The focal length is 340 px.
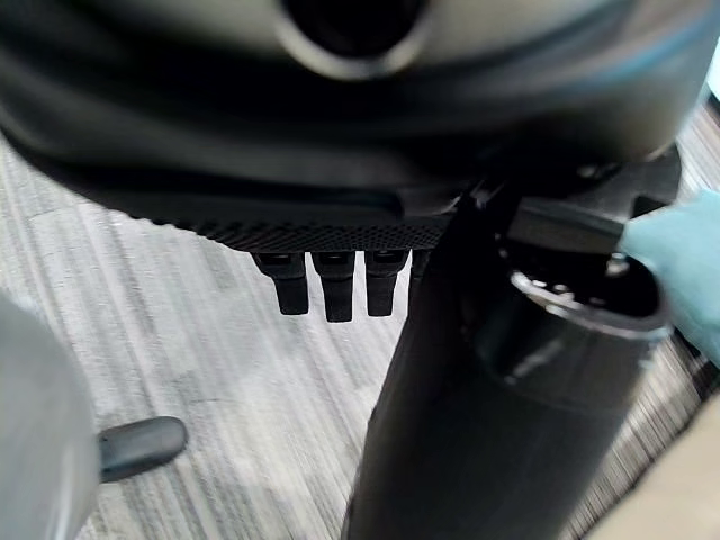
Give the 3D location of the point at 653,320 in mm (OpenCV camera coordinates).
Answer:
(44, 6, 54)

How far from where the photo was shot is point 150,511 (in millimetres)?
500

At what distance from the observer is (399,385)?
7.4cm

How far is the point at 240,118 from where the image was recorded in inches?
1.96

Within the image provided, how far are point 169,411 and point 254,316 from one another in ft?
0.64

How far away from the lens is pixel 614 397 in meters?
0.06

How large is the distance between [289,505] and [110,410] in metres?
0.32

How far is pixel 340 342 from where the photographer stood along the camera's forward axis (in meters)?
0.61

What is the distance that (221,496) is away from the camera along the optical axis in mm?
525

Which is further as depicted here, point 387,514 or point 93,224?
point 93,224

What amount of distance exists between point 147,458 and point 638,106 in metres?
0.66

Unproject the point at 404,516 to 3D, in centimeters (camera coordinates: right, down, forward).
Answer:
(0.6, 5.0, 7.3)

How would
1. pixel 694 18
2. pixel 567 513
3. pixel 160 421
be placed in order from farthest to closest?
1. pixel 160 421
2. pixel 567 513
3. pixel 694 18

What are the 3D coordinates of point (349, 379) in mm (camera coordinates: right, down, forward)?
(-48, 170, 601)

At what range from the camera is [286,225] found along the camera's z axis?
70 millimetres

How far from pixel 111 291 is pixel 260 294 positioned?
0.811 feet

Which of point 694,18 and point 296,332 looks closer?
point 694,18

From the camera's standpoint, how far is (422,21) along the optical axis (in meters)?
0.04

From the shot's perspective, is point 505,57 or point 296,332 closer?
point 505,57

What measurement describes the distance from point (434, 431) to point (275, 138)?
5.9 cm

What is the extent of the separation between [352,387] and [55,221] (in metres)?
0.59

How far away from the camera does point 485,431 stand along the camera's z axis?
0.06m

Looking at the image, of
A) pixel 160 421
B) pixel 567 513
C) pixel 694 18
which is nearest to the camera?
pixel 694 18
